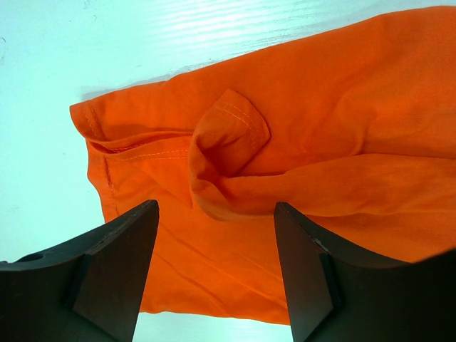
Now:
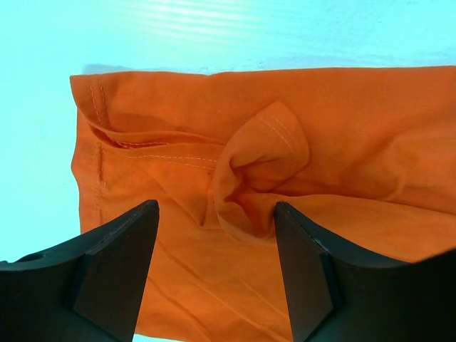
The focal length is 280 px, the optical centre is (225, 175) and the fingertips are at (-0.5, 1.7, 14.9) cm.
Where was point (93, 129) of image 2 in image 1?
[91, 143]
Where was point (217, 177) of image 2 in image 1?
[188, 163]
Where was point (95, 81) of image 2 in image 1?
[87, 106]
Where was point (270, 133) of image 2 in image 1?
[227, 117]
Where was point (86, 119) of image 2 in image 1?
[85, 136]
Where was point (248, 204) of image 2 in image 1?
[222, 184]
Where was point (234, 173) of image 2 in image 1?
[205, 157]
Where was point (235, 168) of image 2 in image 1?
[203, 152]
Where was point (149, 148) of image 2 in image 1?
[134, 149]
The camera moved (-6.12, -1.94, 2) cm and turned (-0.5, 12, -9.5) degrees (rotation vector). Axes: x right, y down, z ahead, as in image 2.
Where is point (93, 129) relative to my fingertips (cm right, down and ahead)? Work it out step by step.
Match in image 1: (91, 143)
Lens distortion: small
Corrected for the turn = (91, 143) rotated by (0.5, -12, 9.5) degrees = (18, 106)
Parallax in x = 18 - 93 = -75 px
Pixels from centre = 18 - 225 = -207 px
Depth = (focal length * move right - pixels from centre * move ahead) / parallax = (280 * (-6.12) - (-207) * 2) / (-75) = (-1713.6 - (-414)) / (-75) = -1299.6 / (-75) = 17.3 cm
Right of the camera = (x - centre x) * depth / focal length = (93 - 225) * 17.3 / 280 = -8.2 cm
Down from the camera = (y - centre y) * depth / focal length = (129 - 175) * 17.3 / 280 = -2.8 cm
From the fingertips = (right, down, depth) - fingertips = (-8.2, -2.8, 17.3) - (-0.5, 1.7, 14.9) = (-7.7, -4.5, 2.4) cm
Between the fingers? no
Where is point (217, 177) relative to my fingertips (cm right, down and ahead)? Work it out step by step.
Match in image 1: (188, 163)
Lens distortion: small
Corrected for the turn = (188, 163) rotated by (0.5, -12, 9.5) degrees = (129, 149)
Parallax in x = 129 - 217 = -88 px
Pixels from centre = 129 - 225 = -96 px
Depth = (focal length * move right - pixels from centre * move ahead) / parallax = (280 * (-6.12) - (-96) * 2) / (-88) = (-1713.6 - (-192)) / (-88) = -1521.6 / (-88) = 17.3 cm
Right of the camera = (x - centre x) * depth / focal length = (217 - 225) * 17.3 / 280 = -0.5 cm
Down from the camera = (y - centre y) * depth / focal length = (177 - 175) * 17.3 / 280 = 0.1 cm
From the fingertips = (right, down, depth) - fingertips = (-0.5, 0.1, 17.3) - (-0.5, 1.7, 14.9) = (0.0, -1.6, 2.4) cm
Between the fingers? no
